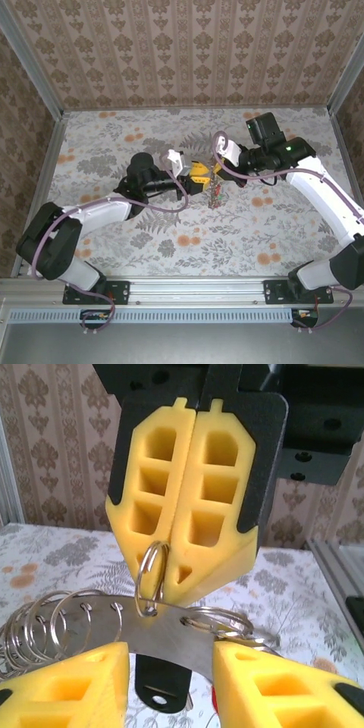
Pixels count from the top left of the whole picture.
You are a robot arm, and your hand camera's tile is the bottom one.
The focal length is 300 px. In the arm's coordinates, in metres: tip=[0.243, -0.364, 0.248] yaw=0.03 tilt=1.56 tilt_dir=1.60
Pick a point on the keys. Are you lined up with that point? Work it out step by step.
Keys: at (161, 692)
Where the gripper would land if lowered vertically: (172, 654)
Gap right in the image ≈ -0.004 m
Gap up in the image ≈ 0.002 m
Image right, in the arm's axes = (cos(yaw), sin(yaw)) = (cos(0.03), sin(0.03)) = (1.000, 0.030)
Image up, in the arm's axes = (-sin(yaw), cos(yaw)) = (-0.030, 1.000)
Move = gap right * image right + gap up * image up = -0.004 * (1.000, 0.030) + 0.002 * (-0.030, 1.000) = (-0.004, 0.002) m
New position = tip + move = (0.243, -0.364) + (-0.004, 0.002) = (0.239, -0.362) m
Distance to move = sqrt((-0.004)^2 + 0.002^2) = 0.004 m
Lined up (within 0.02 m)? 0.004 < 0.02, so yes
